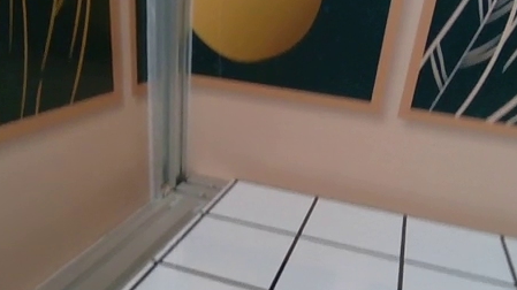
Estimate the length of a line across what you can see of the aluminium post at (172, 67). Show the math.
Physical size ≈ 5.2 cm
Endpoints: (147, 67), (190, 67)
Size in pixels = 190 - 147 = 43 px
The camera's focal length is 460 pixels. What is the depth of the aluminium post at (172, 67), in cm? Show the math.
Distance from the camera = focal length · physical size / size in pixels = 460 · 5.2 / 43 = 55.6 cm
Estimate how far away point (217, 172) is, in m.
0.588
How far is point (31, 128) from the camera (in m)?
0.369
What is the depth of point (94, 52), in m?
0.426
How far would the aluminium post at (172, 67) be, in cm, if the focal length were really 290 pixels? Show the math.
Distance from the camera = focal length · physical size / size in pixels = 290 · 5.2 / 43 = 35.1 cm
